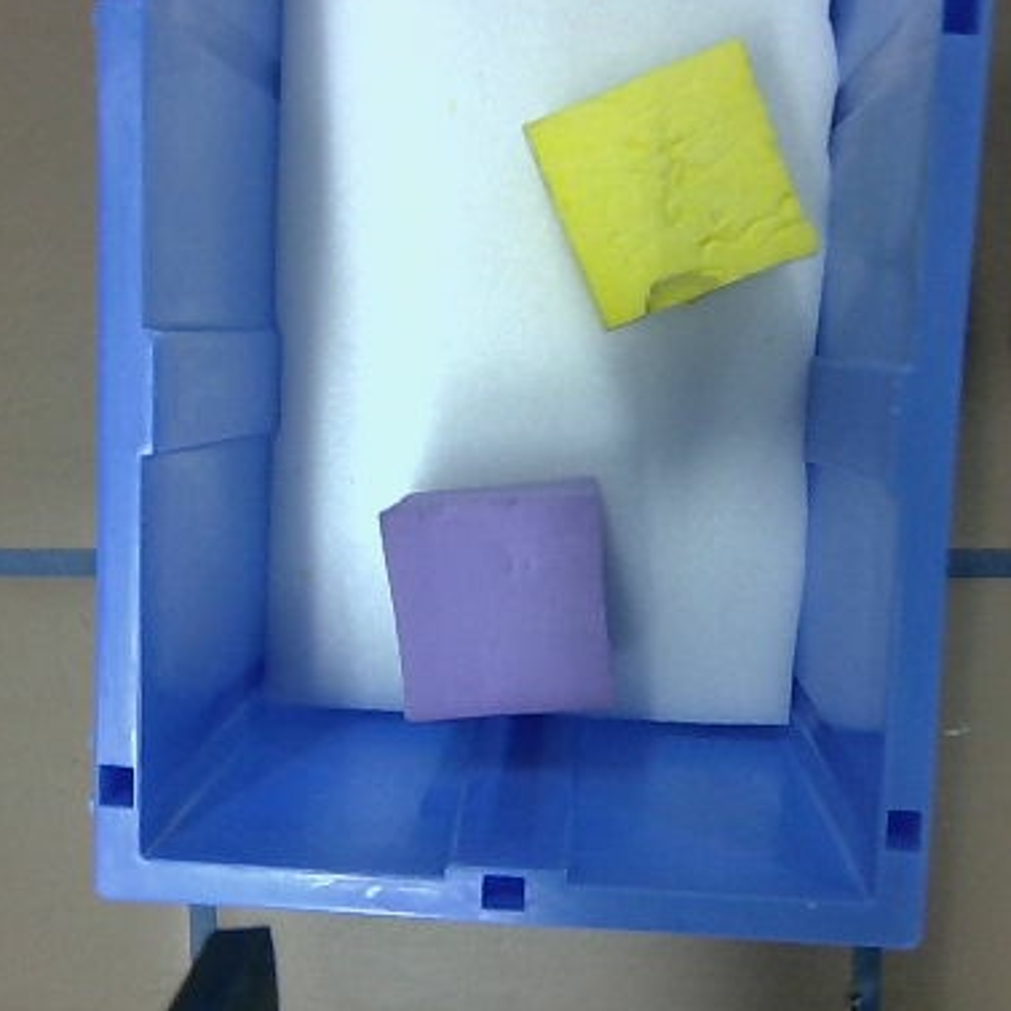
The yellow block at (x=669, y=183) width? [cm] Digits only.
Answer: 6.1
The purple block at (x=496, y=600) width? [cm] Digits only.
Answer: 5.8
